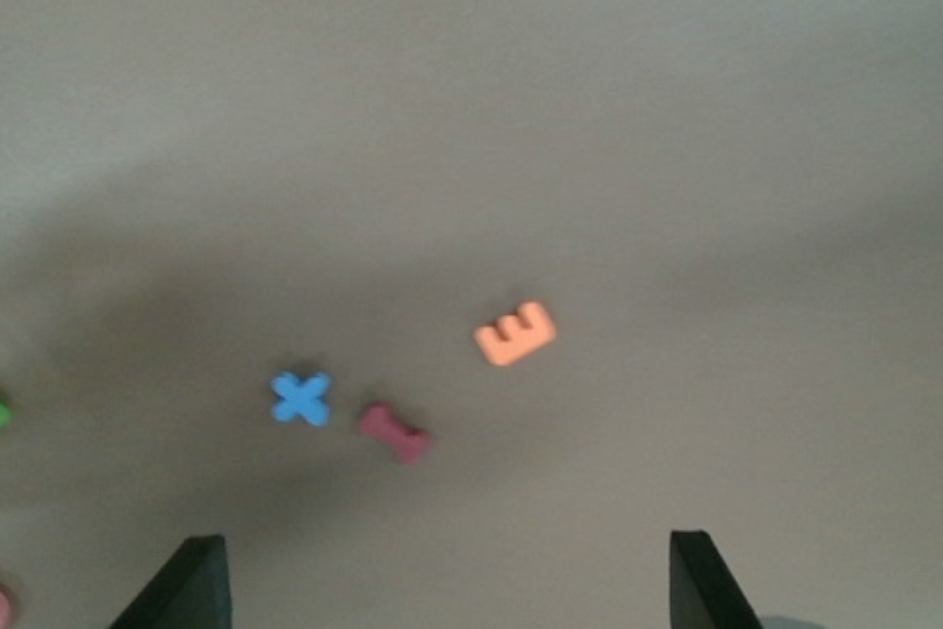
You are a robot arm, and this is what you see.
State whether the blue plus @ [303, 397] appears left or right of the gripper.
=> Left
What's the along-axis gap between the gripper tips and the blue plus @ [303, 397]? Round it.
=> 7 inches
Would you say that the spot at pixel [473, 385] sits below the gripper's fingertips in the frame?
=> No
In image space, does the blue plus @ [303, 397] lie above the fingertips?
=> Yes
